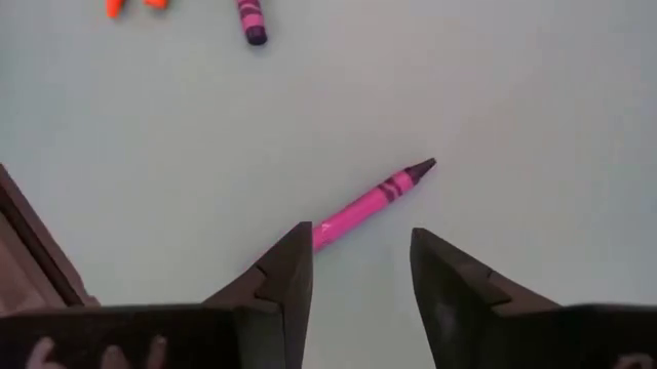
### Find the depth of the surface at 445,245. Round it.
It's 9 centimetres away.

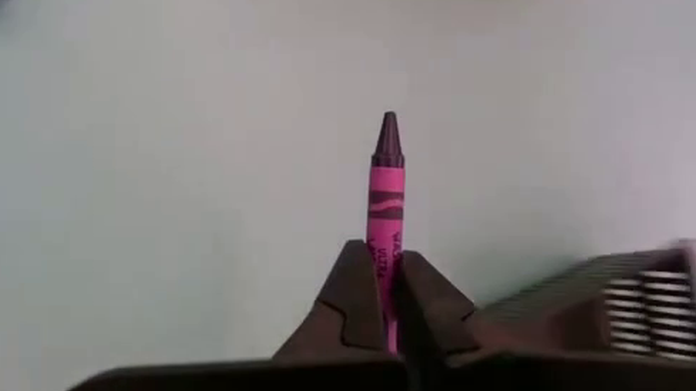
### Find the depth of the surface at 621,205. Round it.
It's 29 centimetres away.

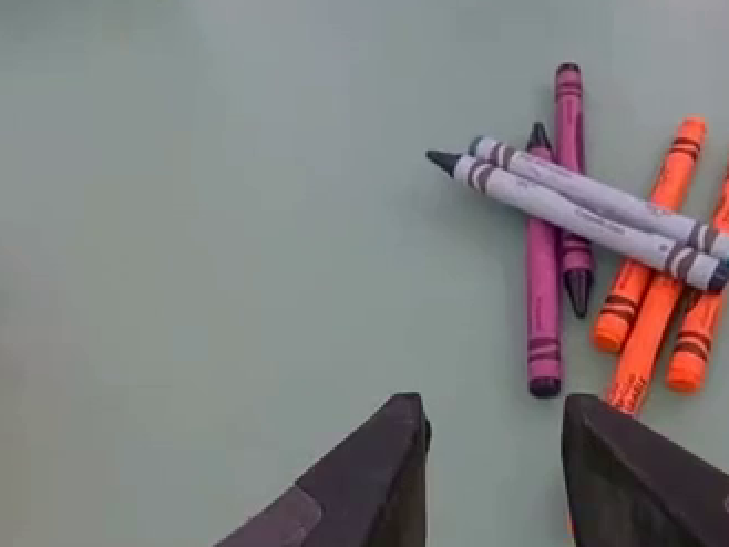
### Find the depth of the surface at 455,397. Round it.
It's 18 centimetres away.

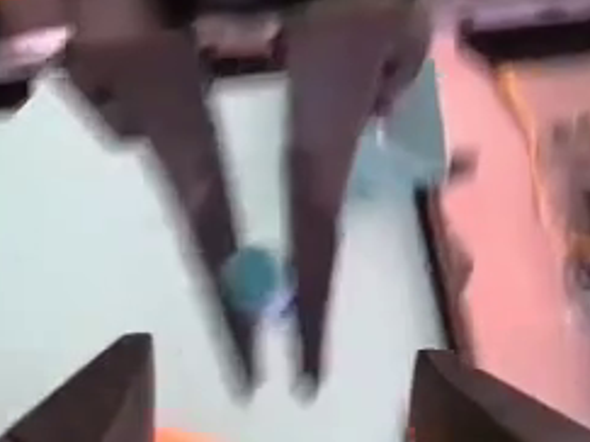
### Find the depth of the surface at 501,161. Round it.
It's 281 centimetres away.

